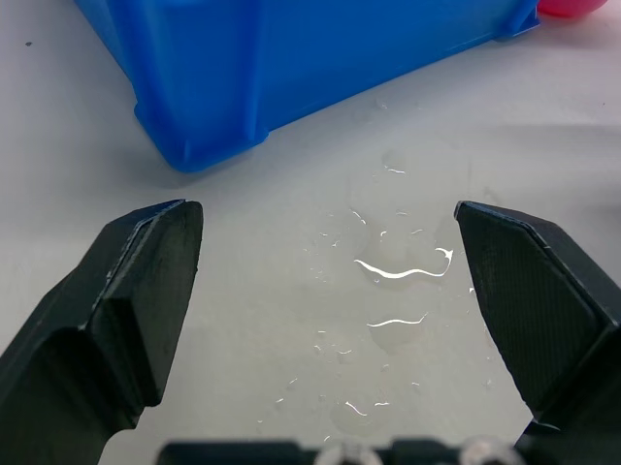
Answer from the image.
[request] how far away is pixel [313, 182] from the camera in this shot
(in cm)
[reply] 17.9 centimetres
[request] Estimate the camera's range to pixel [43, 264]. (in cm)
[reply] 14.1 centimetres
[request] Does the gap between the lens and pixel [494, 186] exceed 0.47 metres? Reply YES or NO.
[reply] NO
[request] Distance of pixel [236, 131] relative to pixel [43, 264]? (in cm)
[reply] 9.3 centimetres
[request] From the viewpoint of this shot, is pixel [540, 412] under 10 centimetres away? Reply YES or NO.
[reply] YES
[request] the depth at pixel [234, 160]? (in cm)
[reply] 18.0 centimetres
